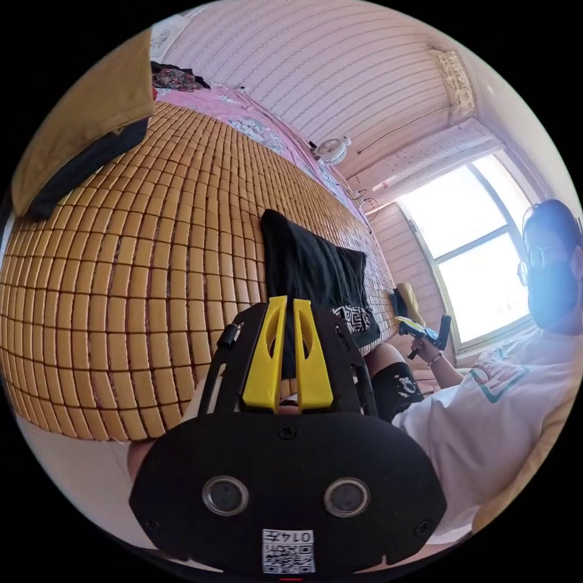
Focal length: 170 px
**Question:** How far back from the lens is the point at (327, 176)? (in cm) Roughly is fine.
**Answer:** around 99cm

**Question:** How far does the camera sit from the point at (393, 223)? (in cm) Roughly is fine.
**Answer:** around 164cm

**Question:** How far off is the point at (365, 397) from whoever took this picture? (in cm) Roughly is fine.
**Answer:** around 6cm

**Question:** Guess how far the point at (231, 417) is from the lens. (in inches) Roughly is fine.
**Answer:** around 2in

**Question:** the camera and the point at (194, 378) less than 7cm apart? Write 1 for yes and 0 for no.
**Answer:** 0

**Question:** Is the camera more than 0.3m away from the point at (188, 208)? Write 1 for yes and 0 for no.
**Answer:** 0

